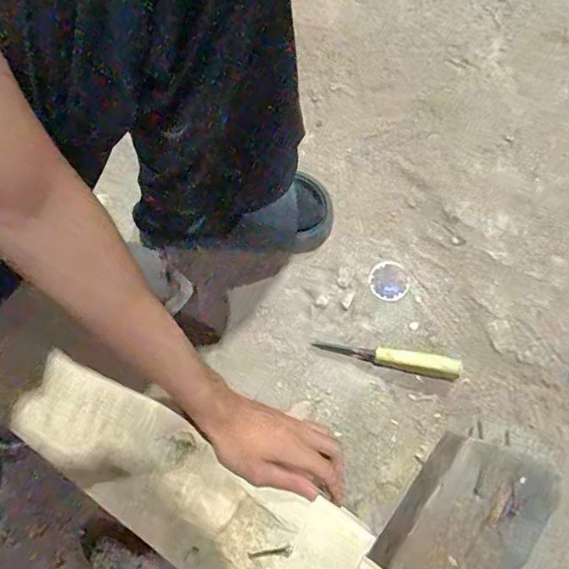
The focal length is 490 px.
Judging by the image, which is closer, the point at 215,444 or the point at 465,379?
the point at 215,444

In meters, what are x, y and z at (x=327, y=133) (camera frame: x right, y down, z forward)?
(0.063, -0.226, 0.730)

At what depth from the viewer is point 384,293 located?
2.230 ft

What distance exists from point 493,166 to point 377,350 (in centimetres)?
31.1

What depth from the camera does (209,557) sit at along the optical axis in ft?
1.61

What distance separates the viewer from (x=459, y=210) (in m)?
0.69

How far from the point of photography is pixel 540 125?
708mm

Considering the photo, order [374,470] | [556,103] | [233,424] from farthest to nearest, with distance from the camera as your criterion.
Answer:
[556,103], [374,470], [233,424]

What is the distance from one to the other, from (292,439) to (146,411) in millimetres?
156

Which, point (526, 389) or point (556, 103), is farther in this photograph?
point (556, 103)

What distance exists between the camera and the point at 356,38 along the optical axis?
0.74 metres

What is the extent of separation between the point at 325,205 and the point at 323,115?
0.507ft

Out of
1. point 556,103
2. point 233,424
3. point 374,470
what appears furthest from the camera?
point 556,103

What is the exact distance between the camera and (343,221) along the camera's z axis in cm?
69.6

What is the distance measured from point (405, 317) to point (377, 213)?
0.496 ft

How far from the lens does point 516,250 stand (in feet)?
2.23

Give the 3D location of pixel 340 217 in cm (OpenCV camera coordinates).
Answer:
(7.8, -9.5, 69.7)

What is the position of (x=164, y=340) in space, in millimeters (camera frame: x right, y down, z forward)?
(-104, 48, 419)

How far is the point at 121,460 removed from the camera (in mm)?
505

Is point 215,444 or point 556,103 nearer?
point 215,444

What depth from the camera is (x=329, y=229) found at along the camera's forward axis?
68.4cm

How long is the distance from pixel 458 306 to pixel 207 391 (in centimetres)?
38.0

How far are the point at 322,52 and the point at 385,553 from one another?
2.193 ft
